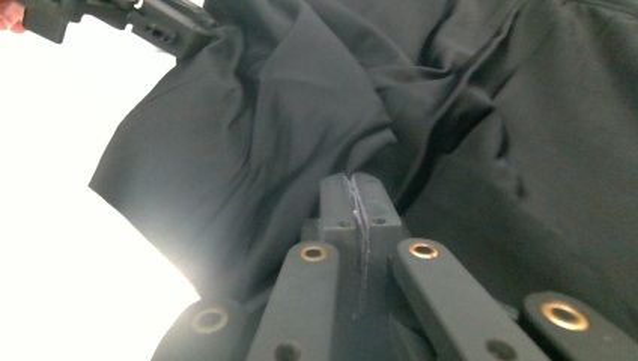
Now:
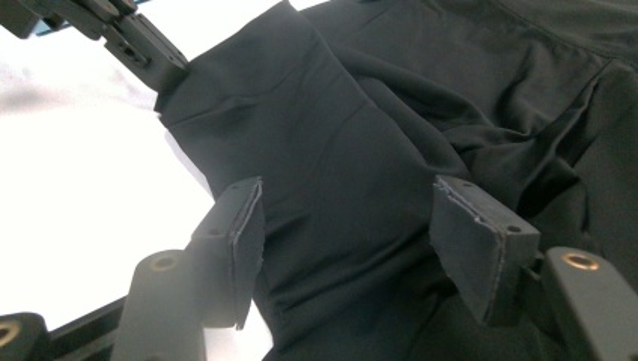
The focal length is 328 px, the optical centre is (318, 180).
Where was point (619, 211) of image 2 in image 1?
[540, 135]
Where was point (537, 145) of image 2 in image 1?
[455, 80]
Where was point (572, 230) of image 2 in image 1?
[487, 160]
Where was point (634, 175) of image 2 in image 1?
[554, 98]
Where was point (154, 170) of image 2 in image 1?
[79, 162]
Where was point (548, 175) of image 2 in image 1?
[459, 108]
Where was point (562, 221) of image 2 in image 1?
[477, 152]
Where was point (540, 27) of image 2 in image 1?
out of view
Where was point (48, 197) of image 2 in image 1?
out of view
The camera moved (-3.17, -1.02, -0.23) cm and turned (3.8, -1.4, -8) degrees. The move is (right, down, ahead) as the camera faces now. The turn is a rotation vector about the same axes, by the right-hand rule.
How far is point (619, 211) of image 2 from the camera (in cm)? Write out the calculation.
In image 1: (540, 135)
Lens distortion: small
Without the rotation = (540, 135) rotated by (-3.8, 1.4, 8) degrees = (554, 189)
Disparity in x = 554 − 619 = -65 px
Pixels from centre = 554 − 318 = 236 px
Depth = (focal length × move right − pixels from centre × move ahead) ÷ disparity = (328 × (-3.17) − 236 × (-0.23)) ÷ (-65) = (-1039.76 − (-54.28)) ÷ (-65) = -985.48 ÷ (-65) = 15.2 cm
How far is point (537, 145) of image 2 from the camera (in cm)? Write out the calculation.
In image 1: (455, 80)
Lens distortion: small
Without the rotation = (455, 80) rotated by (-3.8, 1.4, 8) degrees = (473, 123)
Disparity in x = 473 − 537 = -64 px
Pixels from centre = 473 − 318 = 155 px
Depth = (focal length × move right − pixels from centre × move ahead) ÷ disparity = (328 × (-3.17) − 155 × (-0.23)) ÷ (-64) = (-1039.76 − (-35.65)) ÷ (-64) = -1004.11 ÷ (-64) = 15.7 cm
